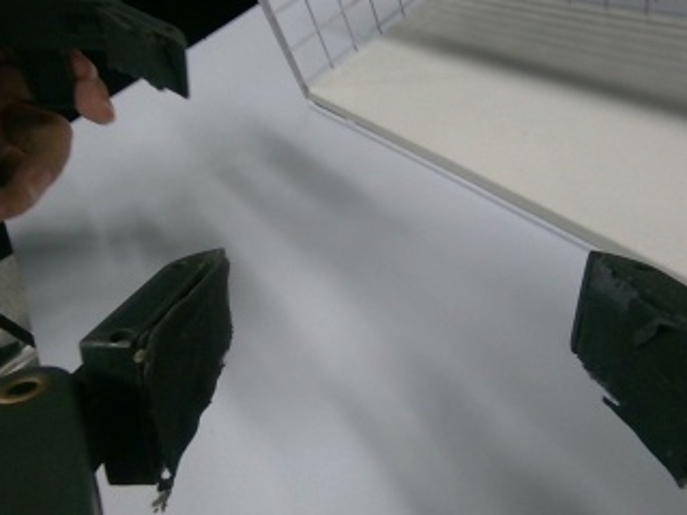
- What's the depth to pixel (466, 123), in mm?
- Roughly 264 mm from the viewpoint.
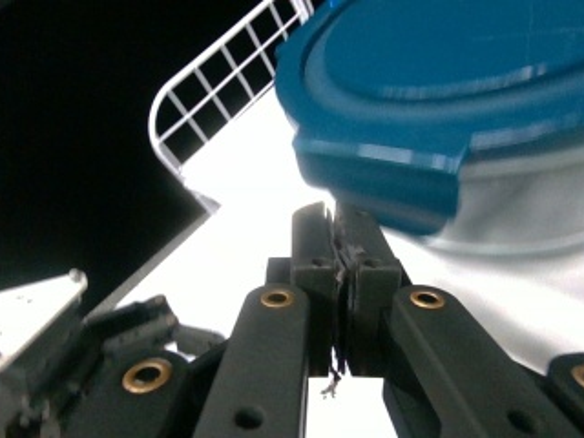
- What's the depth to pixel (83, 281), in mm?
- Roughly 228 mm from the viewpoint.
